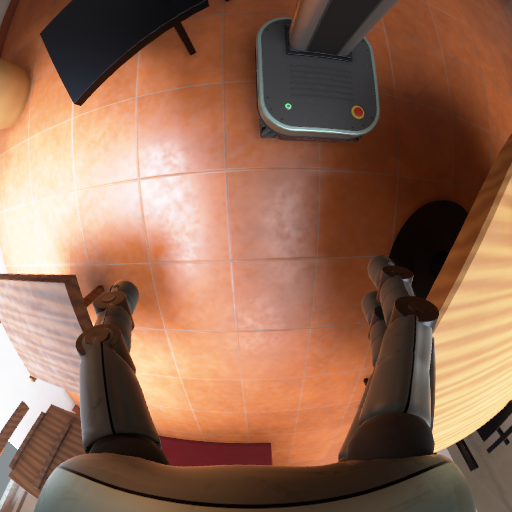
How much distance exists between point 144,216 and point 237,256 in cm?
47.2

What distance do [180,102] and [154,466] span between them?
110.3 centimetres

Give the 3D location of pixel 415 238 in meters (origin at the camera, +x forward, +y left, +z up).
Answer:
(1.007, -0.806, 0.088)

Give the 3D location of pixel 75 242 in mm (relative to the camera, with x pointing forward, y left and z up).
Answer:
(1030, 986, 74)

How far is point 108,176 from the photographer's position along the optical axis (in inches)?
36.42

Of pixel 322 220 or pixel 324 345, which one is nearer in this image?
pixel 322 220

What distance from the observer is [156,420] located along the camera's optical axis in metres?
1.56

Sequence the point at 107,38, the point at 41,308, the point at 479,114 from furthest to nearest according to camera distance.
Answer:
the point at 479,114, the point at 41,308, the point at 107,38

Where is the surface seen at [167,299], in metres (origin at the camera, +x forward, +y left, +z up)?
(1.142, 0.454, -0.223)

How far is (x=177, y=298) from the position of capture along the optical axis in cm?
114.0

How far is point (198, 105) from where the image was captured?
0.84 metres

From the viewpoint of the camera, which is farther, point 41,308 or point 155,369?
point 155,369

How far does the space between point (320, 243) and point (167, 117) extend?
88.7 cm

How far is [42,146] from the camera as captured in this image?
83.5cm

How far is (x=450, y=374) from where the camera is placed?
378 mm

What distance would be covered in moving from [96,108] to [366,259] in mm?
1530

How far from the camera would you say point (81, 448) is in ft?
1.98

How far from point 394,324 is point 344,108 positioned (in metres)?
0.80

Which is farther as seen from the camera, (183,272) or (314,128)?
(183,272)

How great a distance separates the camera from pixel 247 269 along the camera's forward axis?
1.09 metres

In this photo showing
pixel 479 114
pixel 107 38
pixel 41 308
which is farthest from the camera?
pixel 479 114

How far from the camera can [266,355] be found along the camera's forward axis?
1.27 metres

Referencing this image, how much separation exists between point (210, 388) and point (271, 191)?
50.04 inches
